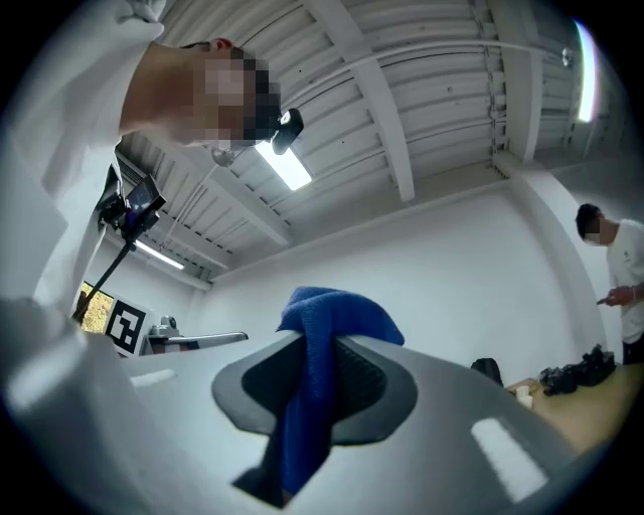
### Can you tell how far the surface at column 436, row 353 is from the camera in cm?
99.9 centimeters.

